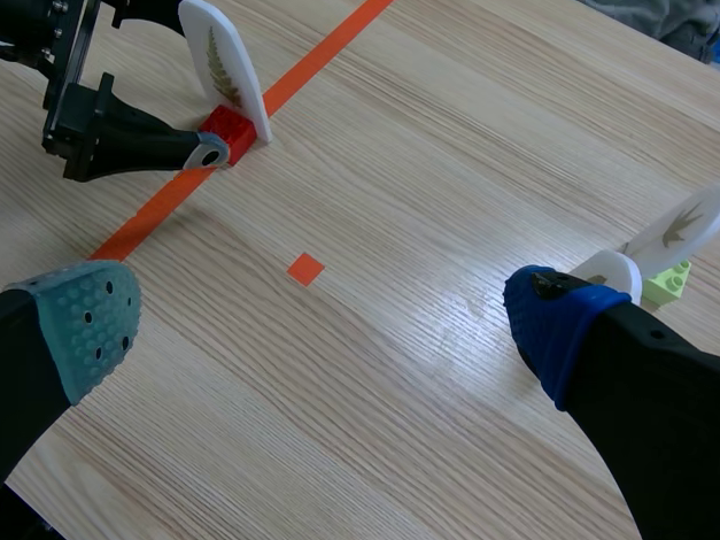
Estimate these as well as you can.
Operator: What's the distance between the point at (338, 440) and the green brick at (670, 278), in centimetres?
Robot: 26
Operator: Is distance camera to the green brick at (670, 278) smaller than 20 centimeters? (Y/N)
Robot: N
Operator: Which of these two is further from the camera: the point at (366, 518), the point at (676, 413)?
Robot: point at (366, 518)
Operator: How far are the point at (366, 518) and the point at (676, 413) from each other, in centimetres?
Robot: 24
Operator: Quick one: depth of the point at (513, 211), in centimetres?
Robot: 35
